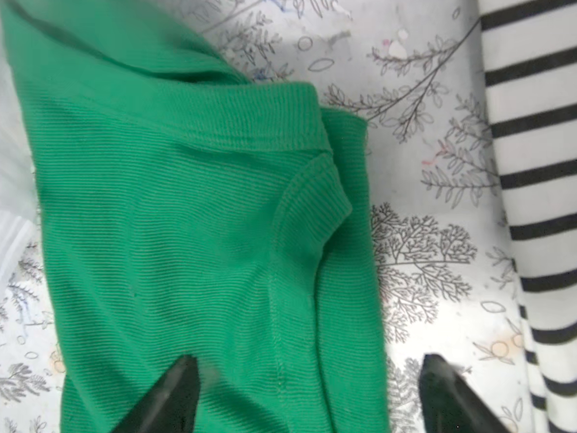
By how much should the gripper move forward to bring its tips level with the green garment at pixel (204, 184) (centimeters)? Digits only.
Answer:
6.1
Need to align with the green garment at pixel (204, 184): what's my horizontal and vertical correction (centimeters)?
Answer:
left: 4.5, up: 2.7
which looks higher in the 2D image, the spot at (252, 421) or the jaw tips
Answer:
the jaw tips
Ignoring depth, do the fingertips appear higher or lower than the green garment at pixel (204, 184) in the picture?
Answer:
lower
